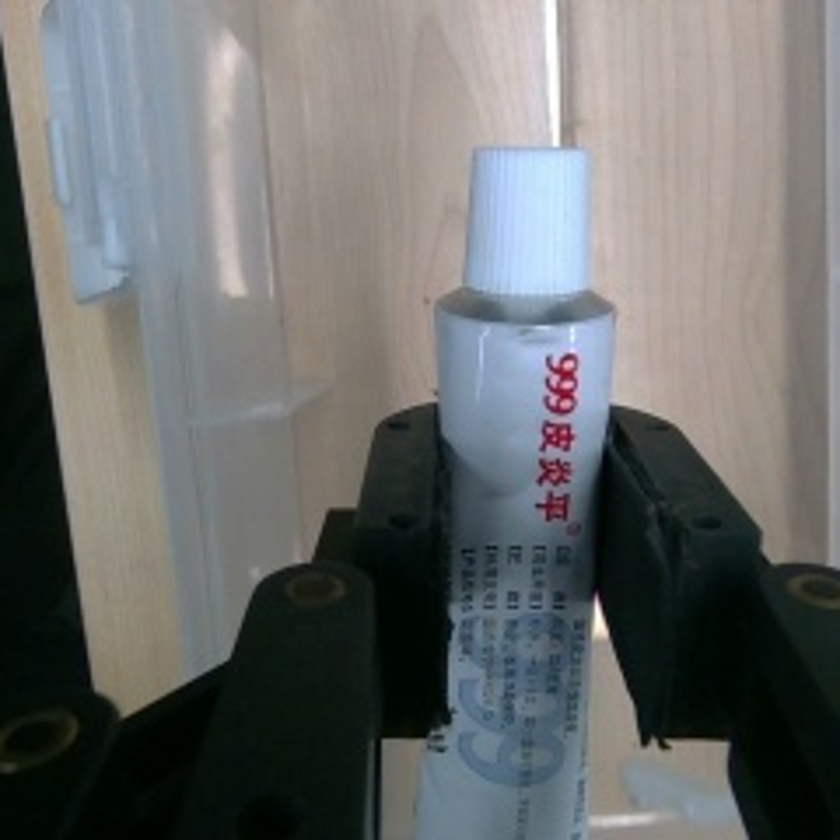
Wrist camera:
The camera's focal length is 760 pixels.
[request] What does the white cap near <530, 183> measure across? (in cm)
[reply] 1.4 centimeters
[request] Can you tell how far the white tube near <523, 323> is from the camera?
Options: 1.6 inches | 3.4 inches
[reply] 3.4 inches
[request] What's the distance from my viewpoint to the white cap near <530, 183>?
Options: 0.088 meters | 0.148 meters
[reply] 0.088 meters
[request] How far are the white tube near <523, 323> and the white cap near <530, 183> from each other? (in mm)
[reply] 16 millimeters
